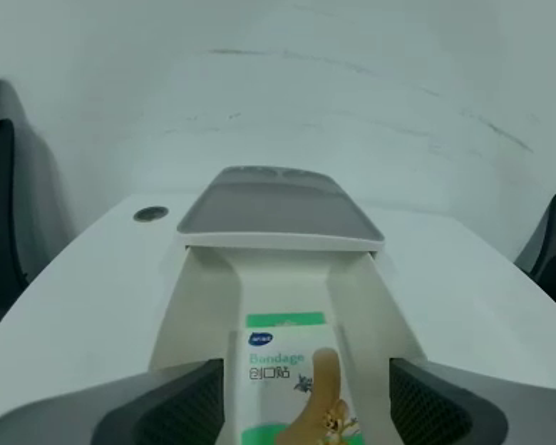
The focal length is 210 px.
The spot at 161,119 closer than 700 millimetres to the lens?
yes
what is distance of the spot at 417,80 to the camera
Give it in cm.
That's 41.2 centimetres.
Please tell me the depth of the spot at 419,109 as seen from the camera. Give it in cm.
The depth is 44.0 centimetres.
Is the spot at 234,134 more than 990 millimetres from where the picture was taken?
no
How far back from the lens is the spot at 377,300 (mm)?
Depth: 165 millimetres.
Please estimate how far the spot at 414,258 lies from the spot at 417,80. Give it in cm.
Around 42.7 centimetres.
